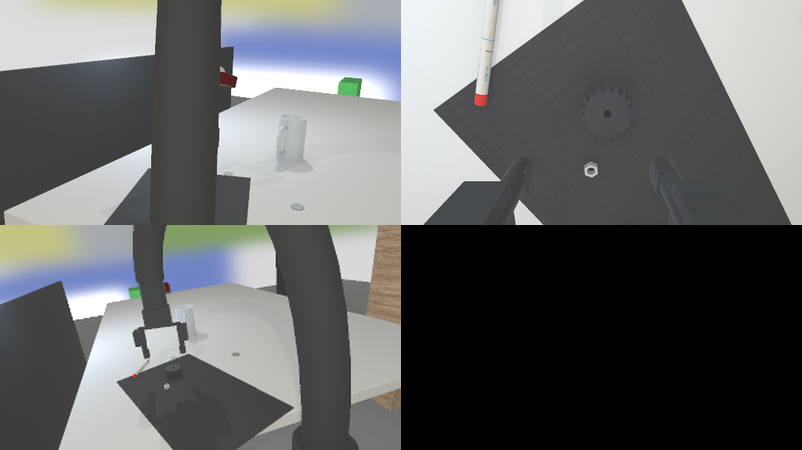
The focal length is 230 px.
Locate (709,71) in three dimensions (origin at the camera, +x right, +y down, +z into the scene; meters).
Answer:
(0.098, -0.037, 0.207)

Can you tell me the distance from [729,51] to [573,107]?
14.8 centimetres

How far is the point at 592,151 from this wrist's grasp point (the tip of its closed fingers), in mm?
73

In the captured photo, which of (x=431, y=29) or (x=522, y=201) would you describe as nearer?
(x=431, y=29)

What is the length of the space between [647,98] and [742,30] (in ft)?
0.324

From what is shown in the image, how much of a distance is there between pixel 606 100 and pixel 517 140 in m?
0.098

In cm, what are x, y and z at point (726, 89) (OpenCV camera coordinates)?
(11.6, -2.1, 21.4)

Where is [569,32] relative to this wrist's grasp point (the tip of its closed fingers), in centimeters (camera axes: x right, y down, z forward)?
(-2.1, -10.4, 3.7)

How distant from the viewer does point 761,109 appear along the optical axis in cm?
22.2

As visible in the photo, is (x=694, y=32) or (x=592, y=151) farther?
(x=592, y=151)

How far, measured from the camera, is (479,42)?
0.636ft

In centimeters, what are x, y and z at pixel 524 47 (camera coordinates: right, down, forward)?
(-6.5, -5.5, 19.6)

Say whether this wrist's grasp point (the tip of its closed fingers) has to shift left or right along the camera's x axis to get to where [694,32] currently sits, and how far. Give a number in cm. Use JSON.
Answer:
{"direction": "right", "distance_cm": 8.5}

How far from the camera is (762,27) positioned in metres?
0.198

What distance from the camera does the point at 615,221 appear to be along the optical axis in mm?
257

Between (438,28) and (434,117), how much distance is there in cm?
8.1

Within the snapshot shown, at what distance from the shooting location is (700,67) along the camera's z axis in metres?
0.206

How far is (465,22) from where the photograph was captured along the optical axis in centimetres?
18.8

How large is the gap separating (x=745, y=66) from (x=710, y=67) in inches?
1.26

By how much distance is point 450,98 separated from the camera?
20.7 cm

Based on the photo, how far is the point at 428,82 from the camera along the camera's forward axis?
0.203m

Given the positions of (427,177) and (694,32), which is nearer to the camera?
(694,32)

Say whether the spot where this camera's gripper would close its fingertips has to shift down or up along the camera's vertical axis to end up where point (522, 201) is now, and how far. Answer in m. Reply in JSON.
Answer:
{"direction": "down", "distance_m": 0.058}

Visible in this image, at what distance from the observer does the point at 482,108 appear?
21.1 cm

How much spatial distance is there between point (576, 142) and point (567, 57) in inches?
3.19
